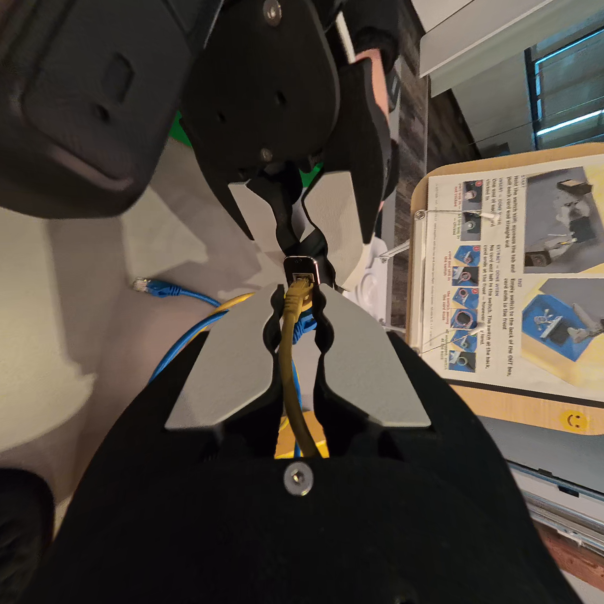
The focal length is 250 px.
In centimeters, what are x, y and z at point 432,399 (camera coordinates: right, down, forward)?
(3.6, 2.7, 7.0)

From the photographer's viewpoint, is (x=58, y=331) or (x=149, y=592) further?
(x=58, y=331)

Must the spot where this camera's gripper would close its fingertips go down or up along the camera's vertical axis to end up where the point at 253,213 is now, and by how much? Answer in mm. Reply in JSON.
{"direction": "up", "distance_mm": 45}

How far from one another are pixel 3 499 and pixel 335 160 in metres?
0.293

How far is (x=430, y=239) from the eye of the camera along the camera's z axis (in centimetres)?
35.6

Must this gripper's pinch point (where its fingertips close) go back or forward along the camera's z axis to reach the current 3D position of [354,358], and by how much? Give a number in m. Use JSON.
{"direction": "back", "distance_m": 0.062}

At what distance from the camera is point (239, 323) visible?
0.099m

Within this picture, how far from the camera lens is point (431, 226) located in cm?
35.6

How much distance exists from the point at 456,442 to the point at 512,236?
1.216 ft

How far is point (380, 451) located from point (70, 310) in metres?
0.252

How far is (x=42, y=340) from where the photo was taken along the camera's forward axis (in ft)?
0.635

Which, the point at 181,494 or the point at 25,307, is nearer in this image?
the point at 181,494

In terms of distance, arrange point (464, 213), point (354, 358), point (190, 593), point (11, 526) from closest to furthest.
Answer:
point (190, 593)
point (354, 358)
point (11, 526)
point (464, 213)

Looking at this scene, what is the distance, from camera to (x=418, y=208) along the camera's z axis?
0.369 meters

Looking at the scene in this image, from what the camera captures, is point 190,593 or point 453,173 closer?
point 190,593

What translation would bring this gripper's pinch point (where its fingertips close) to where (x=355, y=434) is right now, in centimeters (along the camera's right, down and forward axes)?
(1.5, 4.2, -7.7)

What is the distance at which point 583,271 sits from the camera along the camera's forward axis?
29.4 cm

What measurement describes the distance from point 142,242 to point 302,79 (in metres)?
0.217

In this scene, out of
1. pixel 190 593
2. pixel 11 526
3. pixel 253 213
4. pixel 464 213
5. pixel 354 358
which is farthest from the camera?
pixel 464 213

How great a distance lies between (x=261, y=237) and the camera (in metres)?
0.160

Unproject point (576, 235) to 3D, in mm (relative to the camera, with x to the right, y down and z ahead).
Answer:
(323, -78, 299)

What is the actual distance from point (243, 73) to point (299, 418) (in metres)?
0.126

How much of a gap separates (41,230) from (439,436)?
0.916 feet

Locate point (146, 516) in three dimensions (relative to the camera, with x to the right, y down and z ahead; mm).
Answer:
(-28, 38, 45)

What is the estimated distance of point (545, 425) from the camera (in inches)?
12.05

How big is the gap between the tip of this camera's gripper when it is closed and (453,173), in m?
0.344

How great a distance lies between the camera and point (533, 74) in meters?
3.016
